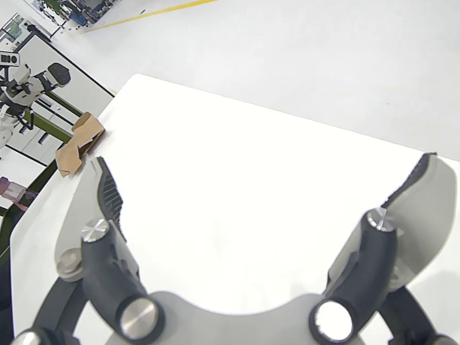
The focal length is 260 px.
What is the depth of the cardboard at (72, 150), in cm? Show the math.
Actual span ≈ 16.7 cm
Endpoints: (59, 172), (95, 117)
Span in pixels = sqrt((95 - 59)^2 + (172 - 117)^2) = 66 px
Depth = focal length * actual span / span in pixels = 260 * 16.7 / 66 = 65.8 cm
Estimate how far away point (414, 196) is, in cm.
7.8
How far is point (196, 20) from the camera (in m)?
2.533
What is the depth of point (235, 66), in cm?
171.7
